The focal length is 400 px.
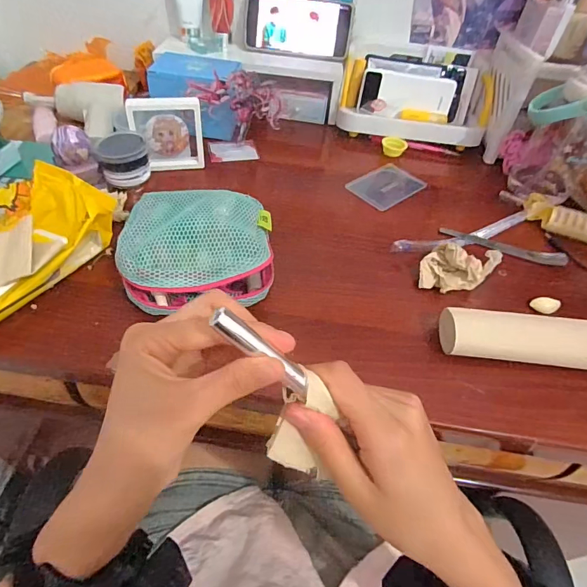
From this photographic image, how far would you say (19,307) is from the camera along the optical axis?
36.8cm

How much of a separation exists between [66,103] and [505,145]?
2.060 feet

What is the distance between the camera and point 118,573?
0.248 m

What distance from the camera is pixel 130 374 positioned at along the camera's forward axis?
0.209 metres

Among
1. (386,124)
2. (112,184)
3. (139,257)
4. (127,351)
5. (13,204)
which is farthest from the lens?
(386,124)

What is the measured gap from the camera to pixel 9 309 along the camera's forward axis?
0.359 metres

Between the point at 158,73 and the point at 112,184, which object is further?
the point at 158,73

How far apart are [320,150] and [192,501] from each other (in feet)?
1.915

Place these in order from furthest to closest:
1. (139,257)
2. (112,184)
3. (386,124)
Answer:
(386,124) → (112,184) → (139,257)

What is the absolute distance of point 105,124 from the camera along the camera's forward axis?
51.5cm

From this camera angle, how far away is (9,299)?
1.149 ft

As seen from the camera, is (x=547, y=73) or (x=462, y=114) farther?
(x=462, y=114)

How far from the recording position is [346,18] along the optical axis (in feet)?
2.012

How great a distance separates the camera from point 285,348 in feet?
0.702

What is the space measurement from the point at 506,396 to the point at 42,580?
17.19 inches

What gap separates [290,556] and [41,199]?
450 mm

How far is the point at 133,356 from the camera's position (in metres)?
0.209

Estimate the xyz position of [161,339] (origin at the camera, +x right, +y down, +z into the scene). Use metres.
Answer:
(-0.070, 0.024, 0.212)

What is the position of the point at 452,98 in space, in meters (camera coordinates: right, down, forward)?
(0.248, -0.308, 0.631)

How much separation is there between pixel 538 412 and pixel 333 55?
0.579 meters

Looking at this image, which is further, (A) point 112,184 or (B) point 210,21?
(B) point 210,21

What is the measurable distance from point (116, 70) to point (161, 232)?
0.383 m

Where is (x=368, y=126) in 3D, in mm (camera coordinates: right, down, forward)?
(117, -264, 630)
